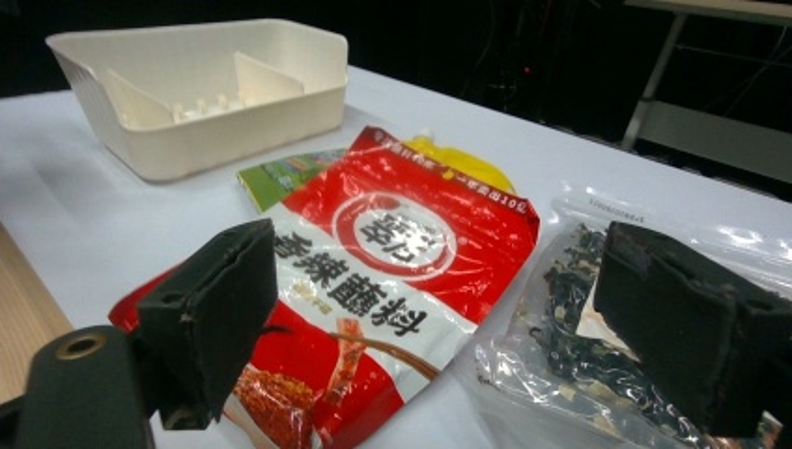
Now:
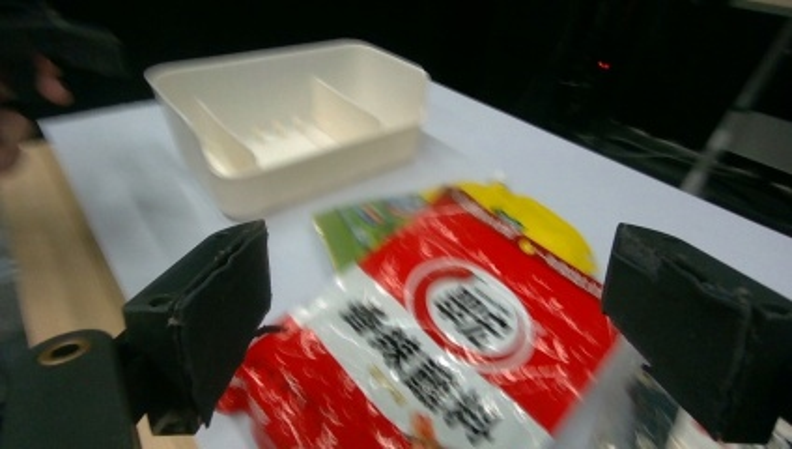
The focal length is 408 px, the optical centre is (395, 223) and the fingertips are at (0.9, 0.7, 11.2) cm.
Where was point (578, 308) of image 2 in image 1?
[500, 221]
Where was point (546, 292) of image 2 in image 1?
[468, 210]
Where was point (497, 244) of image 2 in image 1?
[419, 174]
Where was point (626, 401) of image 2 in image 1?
[543, 284]
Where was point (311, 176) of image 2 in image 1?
[233, 135]
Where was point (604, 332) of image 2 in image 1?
[526, 239]
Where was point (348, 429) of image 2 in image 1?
[272, 335]
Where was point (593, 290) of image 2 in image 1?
[513, 206]
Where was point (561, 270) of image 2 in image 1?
[481, 191]
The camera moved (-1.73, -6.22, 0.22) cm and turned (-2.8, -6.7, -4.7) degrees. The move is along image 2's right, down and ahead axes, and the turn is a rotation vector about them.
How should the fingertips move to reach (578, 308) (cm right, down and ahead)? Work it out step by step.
In image 1: (500, 221)
Lens distortion: small
Corrected for the turn = (500, 221) rotated by (2.8, 6.7, 4.7) degrees = (553, 212)
Disparity in y = 212 − 308 = -96 px
Pixels from centre = 212 − 223 = -11 px
Depth = (focal length × move down − pixels from centre × move ahead) ÷ disparity = (408 × (-6.22) − (-11) × 0.22) ÷ (-96) = (-2537.76 − (-2.42)) ÷ (-96) = -2535.34 ÷ (-96) = 26.4 cm
Right of the camera = (x − centre x) × depth ÷ focal length = (578 − 395) × 26.4 ÷ 408 = 11.8 cm
Down from the camera = (y − centre y) × depth ÷ focal length = (308 − 223) × 26.4 ÷ 408 = 5.5 cm
From the fingertips = (right, down, depth) − fingertips = (11.8, 5.5, 26.4) − (0.9, 0.7, 11.2) = (10.9, 4.8, 15.2) cm
Is that point where the fingertips would close? no
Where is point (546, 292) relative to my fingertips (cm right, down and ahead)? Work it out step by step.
In image 1: (468, 210)
Lens distortion: small
Corrected for the turn = (468, 210) rotated by (2.8, 6.7, 4.7) degrees = (520, 198)
Disparity in y = 198 − 292 = -94 px
Pixels from centre = 198 − 223 = -25 px
Depth = (focal length × move down − pixels from centre × move ahead) ÷ disparity = (408 × (-6.22) − (-25) × 0.22) ÷ (-94) = (-2537.76 − (-5.5)) ÷ (-94) = -2532.26 ÷ (-94) = 26.9 cm
Right of the camera = (x − centre x) × depth ÷ focal length = (546 − 395) × 26.9 ÷ 408 = 10.0 cm
Down from the camera = (y − centre y) × depth ÷ focal length = (292 − 223) × 26.9 ÷ 408 = 4.5 cm
From the fingertips = (right, down, depth) − fingertips = (10.0, 4.5, 26.9) − (0.9, 0.7, 11.2) = (9.1, 3.8, 15.7) cm
Is that point where the fingertips would close? no
